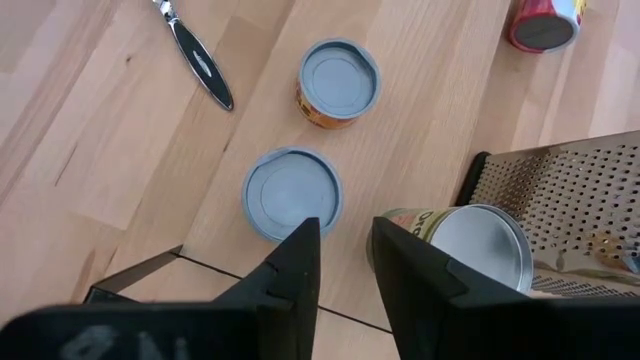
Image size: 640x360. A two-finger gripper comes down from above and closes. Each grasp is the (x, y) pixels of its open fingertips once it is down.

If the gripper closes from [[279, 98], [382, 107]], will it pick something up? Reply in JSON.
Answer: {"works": true}

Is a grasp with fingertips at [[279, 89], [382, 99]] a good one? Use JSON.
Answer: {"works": true}

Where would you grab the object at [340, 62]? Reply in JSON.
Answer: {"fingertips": [[288, 64], [376, 117]]}

